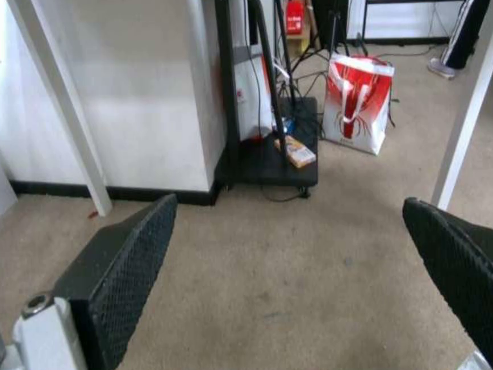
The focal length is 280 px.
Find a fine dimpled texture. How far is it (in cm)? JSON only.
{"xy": [484, 277], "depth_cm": 7.7}
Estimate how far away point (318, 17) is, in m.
2.528
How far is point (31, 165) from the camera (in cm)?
114.3
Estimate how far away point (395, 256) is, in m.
0.875
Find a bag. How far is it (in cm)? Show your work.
Position in the image: (359, 81)
Opposite edges: (325, 100), (388, 108)
Span in the image = sqrt((388 - 325)^2 + (108 - 100)^2) = 64 px
Actual span: about 28.3 cm
Distance from the camera = focal length * actual span / span in the image = 280 * 28.3 / 64 = 123.8 cm
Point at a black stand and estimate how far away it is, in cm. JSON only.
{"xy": [255, 162], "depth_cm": 114.2}
